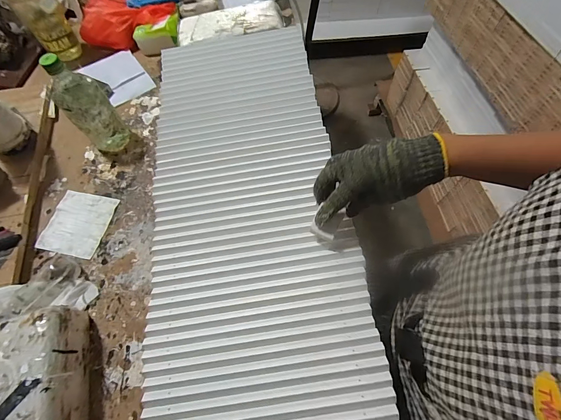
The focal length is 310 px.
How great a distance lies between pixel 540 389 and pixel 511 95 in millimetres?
982

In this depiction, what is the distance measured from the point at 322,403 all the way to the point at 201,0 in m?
0.95

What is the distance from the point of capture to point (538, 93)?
2.675 feet

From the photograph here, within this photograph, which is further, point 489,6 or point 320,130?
point 489,6

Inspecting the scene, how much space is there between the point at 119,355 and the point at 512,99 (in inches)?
45.19

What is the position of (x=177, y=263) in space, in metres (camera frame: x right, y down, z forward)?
(-0.149, 0.078, 0.449)

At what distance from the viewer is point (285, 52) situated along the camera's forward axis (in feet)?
2.06

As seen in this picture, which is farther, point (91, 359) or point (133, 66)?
point (133, 66)

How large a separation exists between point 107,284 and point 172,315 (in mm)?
212

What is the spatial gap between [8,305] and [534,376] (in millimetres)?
692

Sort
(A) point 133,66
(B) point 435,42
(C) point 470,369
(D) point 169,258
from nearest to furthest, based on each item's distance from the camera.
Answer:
(C) point 470,369, (D) point 169,258, (A) point 133,66, (B) point 435,42

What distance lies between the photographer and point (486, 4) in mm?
925

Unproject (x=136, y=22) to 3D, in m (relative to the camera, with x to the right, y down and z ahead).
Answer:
(-0.375, -0.491, 0.808)

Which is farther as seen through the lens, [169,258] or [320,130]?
[320,130]

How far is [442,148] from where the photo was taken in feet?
1.16

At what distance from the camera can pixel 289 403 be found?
35.8 centimetres

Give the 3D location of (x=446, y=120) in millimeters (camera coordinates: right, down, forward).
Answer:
(625, -336, 1165)

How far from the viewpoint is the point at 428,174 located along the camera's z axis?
1.165 feet

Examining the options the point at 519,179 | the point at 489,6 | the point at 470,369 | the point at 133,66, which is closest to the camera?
the point at 470,369

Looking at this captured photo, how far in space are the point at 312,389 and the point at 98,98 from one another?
24.99 inches

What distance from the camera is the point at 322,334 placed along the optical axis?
0.39 metres

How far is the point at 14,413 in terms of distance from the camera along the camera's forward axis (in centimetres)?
38.5

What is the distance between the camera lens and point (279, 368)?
374mm
